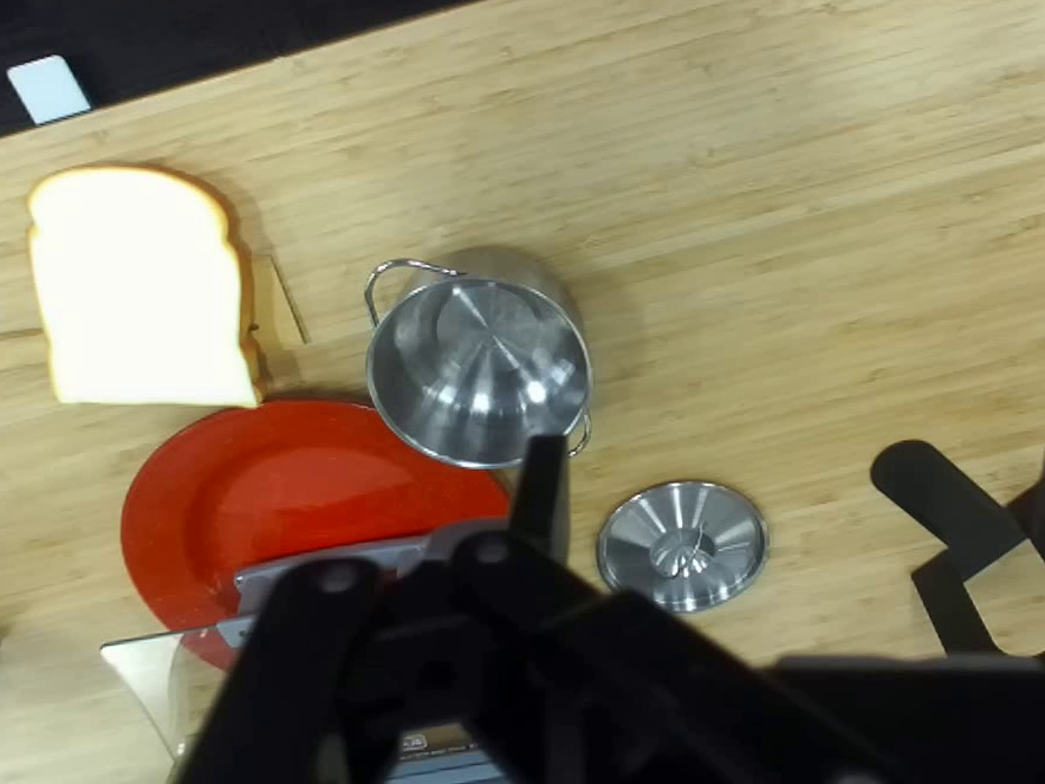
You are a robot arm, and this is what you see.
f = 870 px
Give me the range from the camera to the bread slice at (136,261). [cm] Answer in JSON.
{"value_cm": 46.5}
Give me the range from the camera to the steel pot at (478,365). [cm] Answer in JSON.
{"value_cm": 52.8}
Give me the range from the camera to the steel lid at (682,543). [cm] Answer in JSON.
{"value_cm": 61.4}
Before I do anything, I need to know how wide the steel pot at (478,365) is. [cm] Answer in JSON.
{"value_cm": 12.2}
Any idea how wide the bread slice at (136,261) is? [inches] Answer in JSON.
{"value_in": 4.3}
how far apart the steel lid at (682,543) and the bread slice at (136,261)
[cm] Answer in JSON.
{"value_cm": 38.0}
